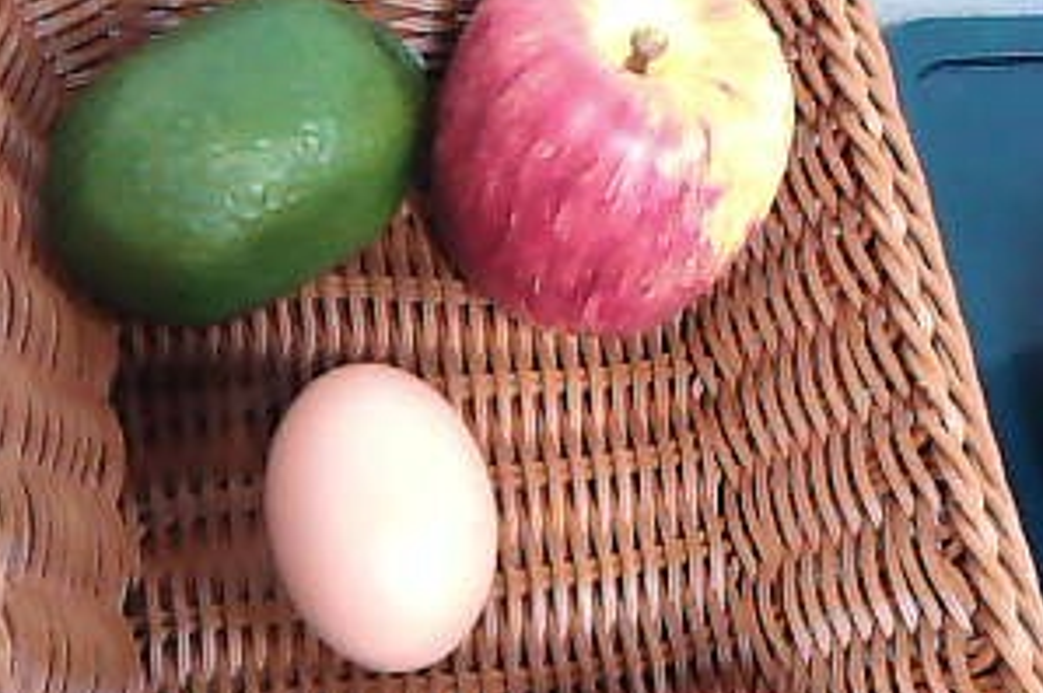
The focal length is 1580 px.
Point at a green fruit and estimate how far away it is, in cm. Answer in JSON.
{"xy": [239, 155], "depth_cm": 29.2}
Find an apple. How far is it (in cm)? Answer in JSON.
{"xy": [614, 99], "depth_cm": 29.3}
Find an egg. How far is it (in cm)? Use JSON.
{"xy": [379, 488], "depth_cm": 29.3}
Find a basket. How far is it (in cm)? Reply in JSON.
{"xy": [754, 495], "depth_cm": 34.4}
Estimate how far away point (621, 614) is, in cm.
33.7
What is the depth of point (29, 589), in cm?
27.2
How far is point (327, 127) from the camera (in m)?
0.30
